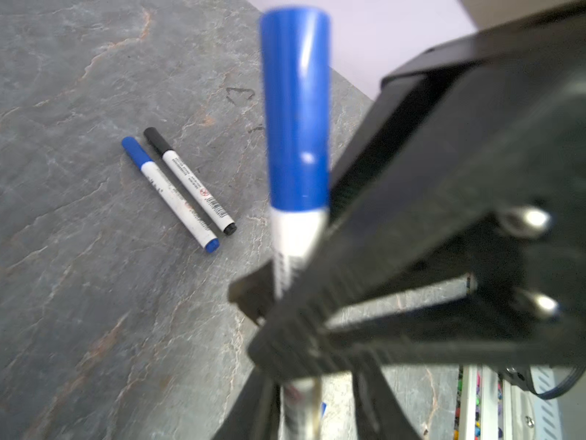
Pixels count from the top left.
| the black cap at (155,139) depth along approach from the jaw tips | 20 cm |
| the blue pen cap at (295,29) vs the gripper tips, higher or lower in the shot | higher |
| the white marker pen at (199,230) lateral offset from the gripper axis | 10 cm to the left |
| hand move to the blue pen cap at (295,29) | 0 cm to the left, 10 cm up, 1 cm back |
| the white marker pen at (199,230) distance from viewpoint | 23 cm |
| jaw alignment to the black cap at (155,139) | 16 cm to the left, 4 cm up |
